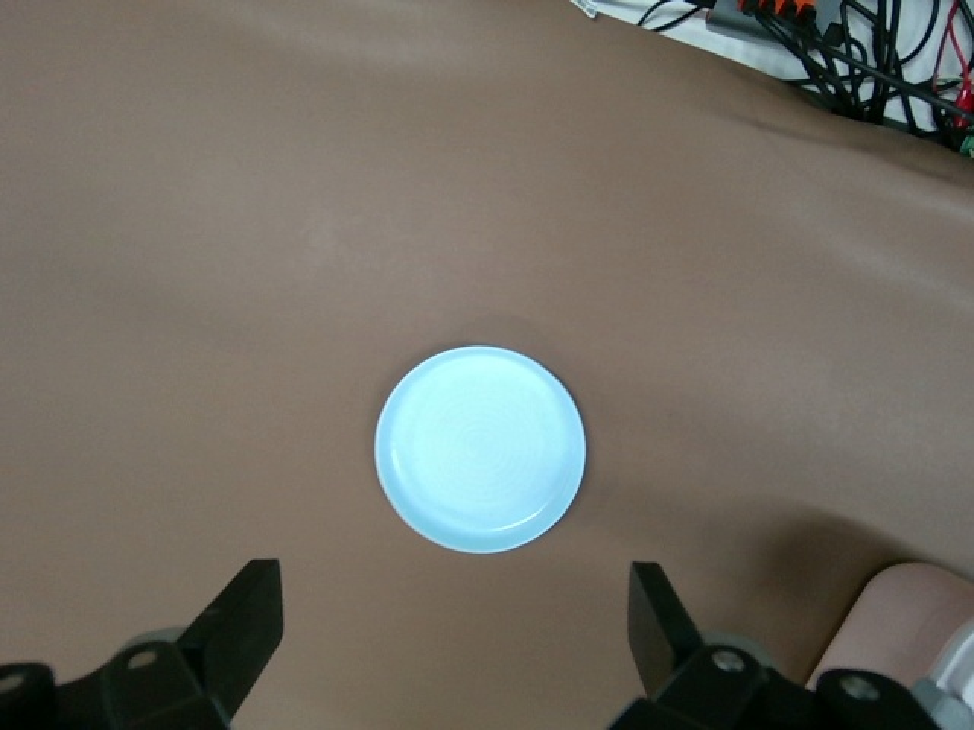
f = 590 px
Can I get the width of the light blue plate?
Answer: 0.185 meters.
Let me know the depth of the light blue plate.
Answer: 0.533 meters.
